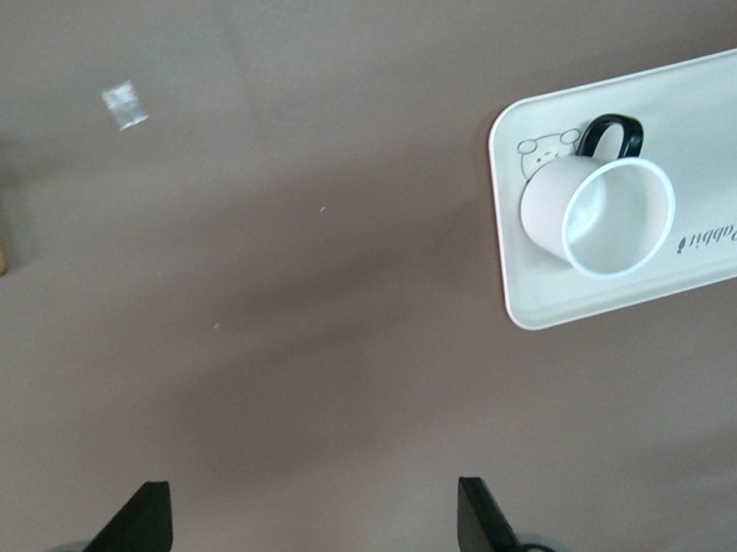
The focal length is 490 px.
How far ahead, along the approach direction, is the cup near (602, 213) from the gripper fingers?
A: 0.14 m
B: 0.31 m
B: 0.31 m
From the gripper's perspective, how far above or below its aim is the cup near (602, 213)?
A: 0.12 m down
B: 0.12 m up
B: 0.12 m up
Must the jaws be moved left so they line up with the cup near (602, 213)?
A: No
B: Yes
A: No
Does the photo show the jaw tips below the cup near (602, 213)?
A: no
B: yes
B: yes
